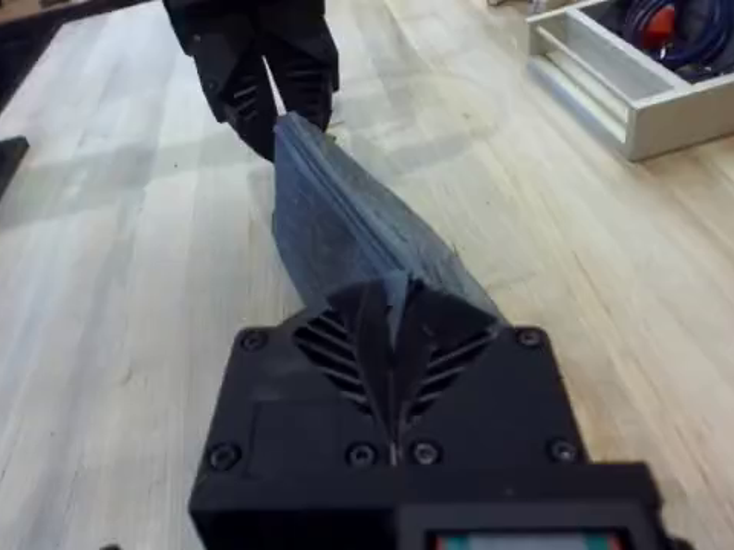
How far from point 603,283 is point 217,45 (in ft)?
0.89

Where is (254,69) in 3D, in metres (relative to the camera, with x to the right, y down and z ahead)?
(-0.071, -0.130, 0.355)

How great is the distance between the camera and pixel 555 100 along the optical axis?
45.9 centimetres

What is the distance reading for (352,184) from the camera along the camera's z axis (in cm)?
25.8

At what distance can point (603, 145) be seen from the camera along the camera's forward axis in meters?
0.40

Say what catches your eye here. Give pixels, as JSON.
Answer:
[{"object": "bag", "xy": [349, 228]}]

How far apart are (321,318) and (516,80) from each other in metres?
0.41

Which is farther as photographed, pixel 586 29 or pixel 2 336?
pixel 586 29

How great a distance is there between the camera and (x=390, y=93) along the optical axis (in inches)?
20.90

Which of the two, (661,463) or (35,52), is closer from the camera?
(661,463)

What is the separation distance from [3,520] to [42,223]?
28.4 cm

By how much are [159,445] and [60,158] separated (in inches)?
16.16

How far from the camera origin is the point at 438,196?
39.8cm

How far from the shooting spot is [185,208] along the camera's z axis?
0.46m

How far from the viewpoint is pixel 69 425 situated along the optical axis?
32.1 centimetres

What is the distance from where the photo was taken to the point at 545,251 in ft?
1.10

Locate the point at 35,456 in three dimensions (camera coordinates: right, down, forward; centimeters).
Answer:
(-17.9, 9.8, 31.0)

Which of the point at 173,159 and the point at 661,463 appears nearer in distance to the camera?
the point at 661,463
